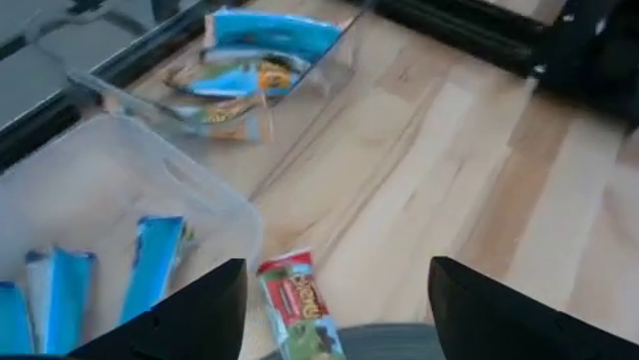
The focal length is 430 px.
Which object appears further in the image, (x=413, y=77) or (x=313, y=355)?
(x=413, y=77)

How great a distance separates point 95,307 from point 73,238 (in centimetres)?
6.0

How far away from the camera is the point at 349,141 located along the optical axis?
374mm

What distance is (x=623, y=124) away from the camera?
0.411m

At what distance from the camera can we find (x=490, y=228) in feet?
1.087

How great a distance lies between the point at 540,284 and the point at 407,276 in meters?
0.096

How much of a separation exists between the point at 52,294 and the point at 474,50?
0.432m

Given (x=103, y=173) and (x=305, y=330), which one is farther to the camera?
(x=103, y=173)

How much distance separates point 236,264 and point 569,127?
1.314 feet

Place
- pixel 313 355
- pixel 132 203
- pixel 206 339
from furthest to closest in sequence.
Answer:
1. pixel 132 203
2. pixel 313 355
3. pixel 206 339

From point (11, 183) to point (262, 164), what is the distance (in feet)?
0.637

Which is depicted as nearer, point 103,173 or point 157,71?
point 103,173

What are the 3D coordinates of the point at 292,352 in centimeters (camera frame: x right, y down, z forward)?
(-1.6, 10.3, 24.9)

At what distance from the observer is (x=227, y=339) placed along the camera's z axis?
8.5 cm

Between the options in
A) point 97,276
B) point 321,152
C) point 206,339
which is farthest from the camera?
point 321,152

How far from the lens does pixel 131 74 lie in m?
0.396

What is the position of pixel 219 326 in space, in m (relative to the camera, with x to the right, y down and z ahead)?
(-0.019, 0.028, 0.079)

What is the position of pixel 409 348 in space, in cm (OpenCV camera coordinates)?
(5.8, 10.9, 27.1)

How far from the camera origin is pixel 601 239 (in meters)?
0.334

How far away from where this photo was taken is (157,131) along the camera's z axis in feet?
1.154

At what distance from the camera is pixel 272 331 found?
0.270 metres

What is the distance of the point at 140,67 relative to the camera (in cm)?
40.2

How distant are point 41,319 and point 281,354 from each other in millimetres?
140
